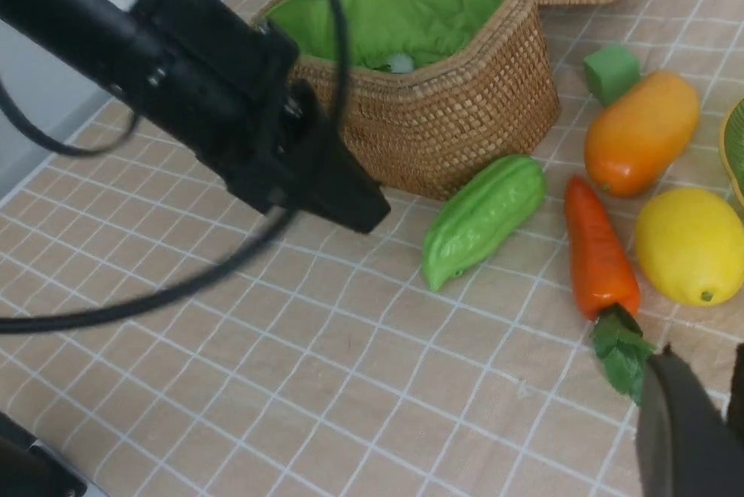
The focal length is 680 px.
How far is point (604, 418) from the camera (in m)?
0.41
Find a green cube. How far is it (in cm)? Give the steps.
Position in the image: (611, 72)
Endpoints: (588, 88), (633, 54)
Span in pixels = sqrt((633 - 588)^2 + (88 - 54)^2) = 56 px
Real span: about 4.6 cm
Distance from the camera = focal length * real span / span in pixels = 680 * 4.6 / 56 = 55.9 cm
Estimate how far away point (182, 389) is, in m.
0.54
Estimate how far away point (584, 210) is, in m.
0.48
